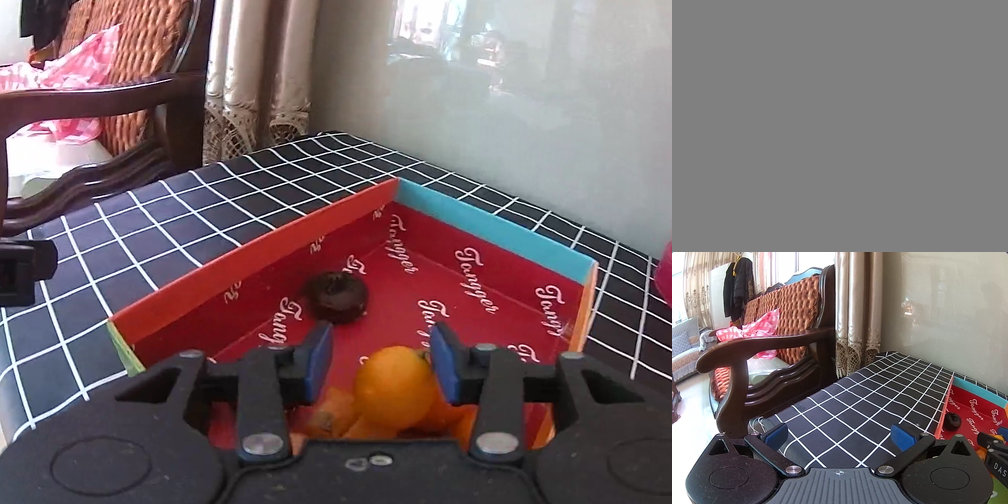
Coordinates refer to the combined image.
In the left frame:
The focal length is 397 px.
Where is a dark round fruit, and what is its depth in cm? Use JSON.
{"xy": [337, 296], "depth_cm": 23.3}
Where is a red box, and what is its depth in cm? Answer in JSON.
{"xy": [264, 259], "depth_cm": 20.8}
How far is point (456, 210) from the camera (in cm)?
28.8
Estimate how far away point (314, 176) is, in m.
0.43
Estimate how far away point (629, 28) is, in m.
0.35
